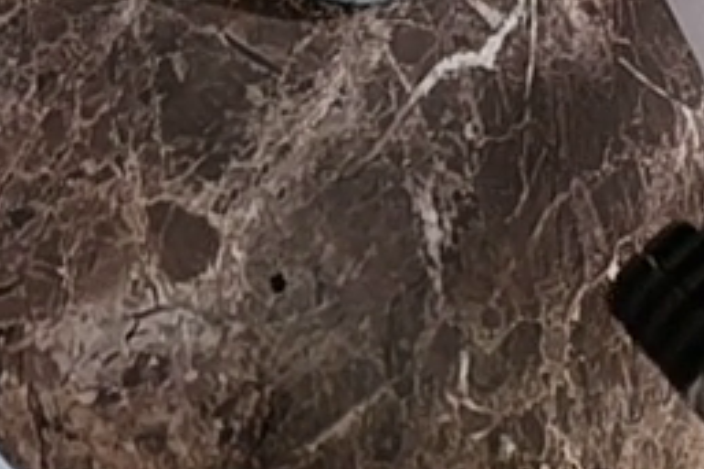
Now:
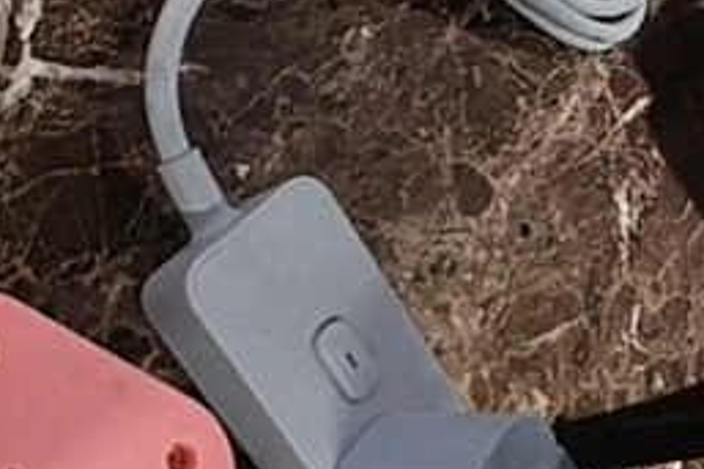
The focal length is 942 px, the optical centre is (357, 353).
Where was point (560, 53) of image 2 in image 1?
[312, 13]
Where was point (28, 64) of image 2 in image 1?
out of view
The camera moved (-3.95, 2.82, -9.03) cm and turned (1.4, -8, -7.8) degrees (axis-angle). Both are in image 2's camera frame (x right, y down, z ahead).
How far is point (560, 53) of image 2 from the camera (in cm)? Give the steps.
Same point in image 1: (312, 13)
Lens distortion: too large to triangulate
Depth ≈ 30.6 cm
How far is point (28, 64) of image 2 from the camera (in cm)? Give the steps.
Same point in image 1: out of view, so can't triangulate
Depth ≈ 19.0 cm
